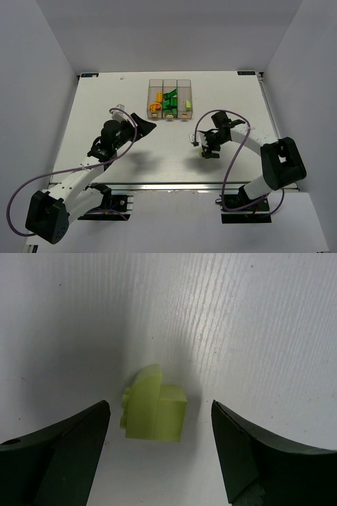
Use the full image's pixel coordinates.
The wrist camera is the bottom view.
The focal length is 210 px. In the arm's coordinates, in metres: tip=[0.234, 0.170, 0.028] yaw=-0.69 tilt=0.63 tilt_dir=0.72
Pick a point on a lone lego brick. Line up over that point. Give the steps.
Lone lego brick: pixel (154, 411)
Where the gripper would land: (159, 405)
Error right in the picture ≈ -0.005 m
Error up in the picture ≈ 0.001 m
Picture right, in the arm's axes = (cos(yaw), sin(yaw)) = (cos(-0.69), sin(-0.69)) = (0.771, -0.637)
Picture up, in the arm's axes = (-sin(yaw), cos(yaw)) = (0.637, 0.771)
Move = error right × picture right + error up × picture up = -0.005 × (0.771, -0.637) + 0.001 × (0.637, 0.771) = (-0.003, 0.004) m
Goal = tip + move = (0.234, 0.170) + (-0.003, 0.004) = (0.231, 0.174) m
Distance to move = √((-0.003)² + 0.004²) = 0.005 m
Lined up before the move (within 0.02 m)? 0.005 < 0.02, so yes
